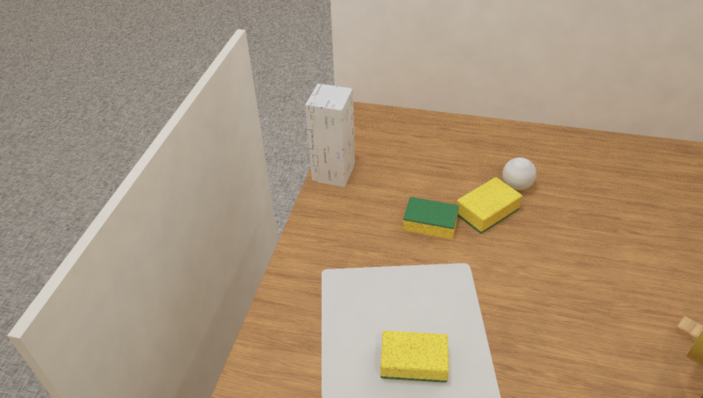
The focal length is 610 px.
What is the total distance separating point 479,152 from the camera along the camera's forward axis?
1348 mm

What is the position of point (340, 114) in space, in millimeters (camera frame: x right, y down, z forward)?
(-21, -159, 1147)

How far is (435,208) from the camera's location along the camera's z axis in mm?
1174

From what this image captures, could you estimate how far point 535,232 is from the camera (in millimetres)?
1169

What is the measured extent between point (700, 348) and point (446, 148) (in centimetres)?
66.5

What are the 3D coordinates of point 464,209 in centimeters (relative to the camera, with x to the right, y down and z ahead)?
(21.9, 2.0, 117.5)

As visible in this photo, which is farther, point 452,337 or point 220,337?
point 220,337

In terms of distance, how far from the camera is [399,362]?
36.67 inches

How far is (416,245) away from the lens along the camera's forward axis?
3.777 ft

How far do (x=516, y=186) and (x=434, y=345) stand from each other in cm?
42.3

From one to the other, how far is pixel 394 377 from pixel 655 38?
0.86 metres

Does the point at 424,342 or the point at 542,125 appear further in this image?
the point at 542,125

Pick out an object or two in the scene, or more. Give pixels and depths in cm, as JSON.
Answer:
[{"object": "box", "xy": [331, 133], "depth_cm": 118.5}, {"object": "ball", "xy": [519, 173], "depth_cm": 121.0}, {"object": "sponge", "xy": [414, 356], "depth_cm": 93.8}]

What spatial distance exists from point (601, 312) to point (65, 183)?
232.5cm

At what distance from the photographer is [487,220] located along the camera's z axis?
1150mm

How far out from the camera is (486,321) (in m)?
1.02

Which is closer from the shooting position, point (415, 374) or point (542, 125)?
point (415, 374)

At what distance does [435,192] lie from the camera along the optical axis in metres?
1.26
